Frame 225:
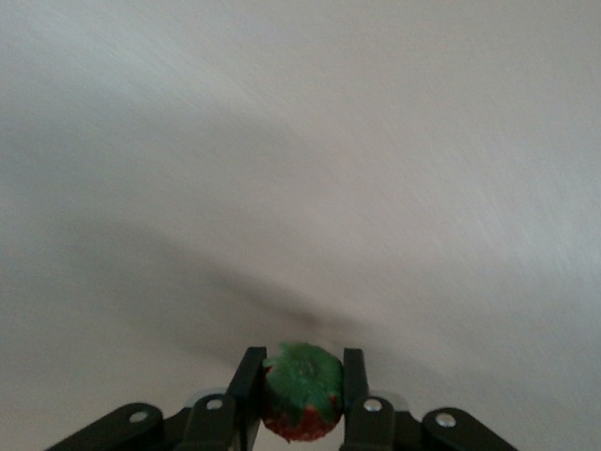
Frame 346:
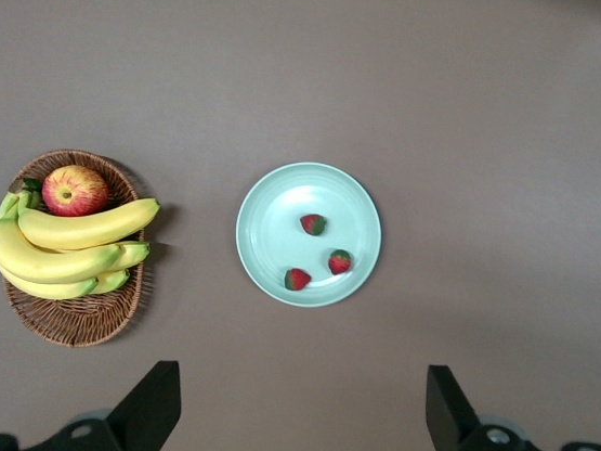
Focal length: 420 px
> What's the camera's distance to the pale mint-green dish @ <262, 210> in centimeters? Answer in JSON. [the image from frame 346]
{"result_cm": 58.9}
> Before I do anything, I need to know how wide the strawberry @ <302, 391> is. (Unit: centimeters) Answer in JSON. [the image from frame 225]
{"result_cm": 2.7}
